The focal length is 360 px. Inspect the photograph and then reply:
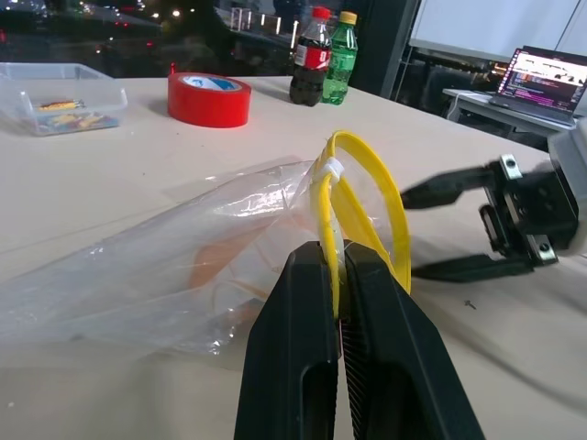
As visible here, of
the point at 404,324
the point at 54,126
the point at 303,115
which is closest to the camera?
the point at 404,324

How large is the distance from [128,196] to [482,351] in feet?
0.844

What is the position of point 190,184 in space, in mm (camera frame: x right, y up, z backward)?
(-87, 33, -302)

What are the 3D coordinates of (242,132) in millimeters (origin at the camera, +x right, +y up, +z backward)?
(-64, 115, -454)

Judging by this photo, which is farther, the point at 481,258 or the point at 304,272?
the point at 481,258

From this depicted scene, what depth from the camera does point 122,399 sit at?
0.137 m

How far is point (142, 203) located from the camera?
0.264 metres

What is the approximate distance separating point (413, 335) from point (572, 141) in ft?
0.682

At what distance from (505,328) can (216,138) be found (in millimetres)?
339

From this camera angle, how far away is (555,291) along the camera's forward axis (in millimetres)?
258

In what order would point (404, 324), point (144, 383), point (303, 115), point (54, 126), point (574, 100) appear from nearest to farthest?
point (404, 324)
point (144, 383)
point (54, 126)
point (303, 115)
point (574, 100)

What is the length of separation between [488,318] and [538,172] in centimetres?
9.6

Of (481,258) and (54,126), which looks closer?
(481,258)

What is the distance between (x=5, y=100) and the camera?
35.0cm

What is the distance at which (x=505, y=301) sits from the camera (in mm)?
238

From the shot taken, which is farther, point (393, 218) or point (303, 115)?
point (303, 115)

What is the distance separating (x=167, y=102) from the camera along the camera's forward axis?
507mm

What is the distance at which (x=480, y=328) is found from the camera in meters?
0.211

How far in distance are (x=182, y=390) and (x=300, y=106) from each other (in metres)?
0.544

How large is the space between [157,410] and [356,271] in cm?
11.0

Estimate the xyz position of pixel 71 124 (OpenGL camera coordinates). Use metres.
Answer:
(-0.222, 0.099, -0.354)

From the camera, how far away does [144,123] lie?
1.373 ft

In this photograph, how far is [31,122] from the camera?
33.2 cm
